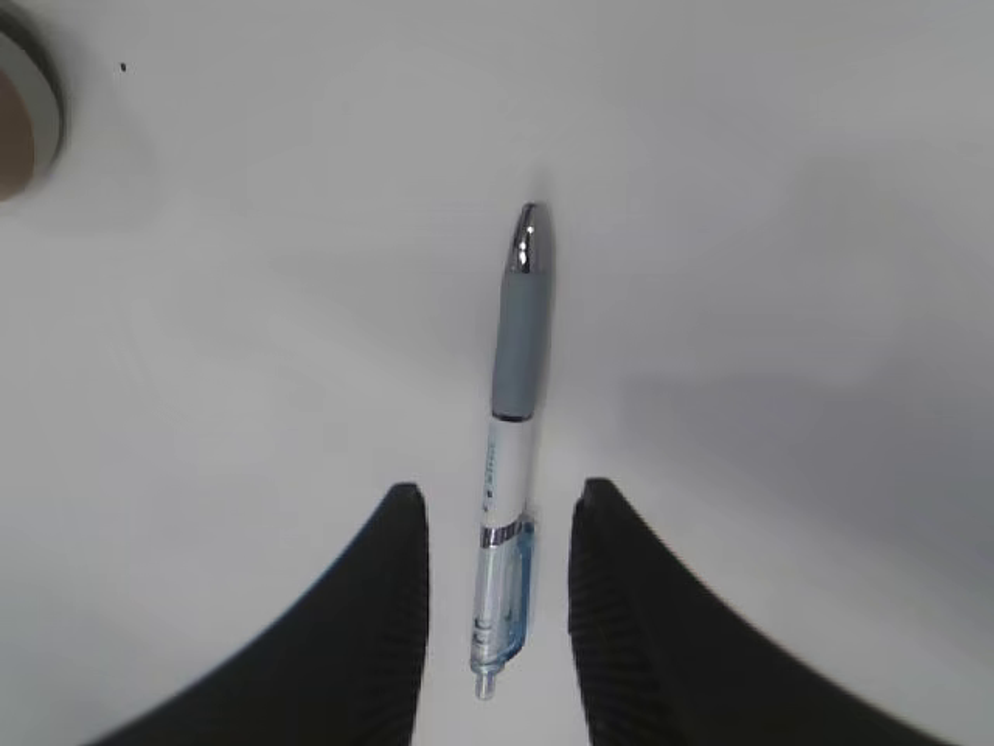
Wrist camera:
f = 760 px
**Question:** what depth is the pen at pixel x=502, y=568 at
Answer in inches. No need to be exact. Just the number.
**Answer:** 8

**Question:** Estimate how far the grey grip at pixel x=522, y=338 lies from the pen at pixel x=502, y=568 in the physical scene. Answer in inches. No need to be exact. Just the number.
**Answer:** 3

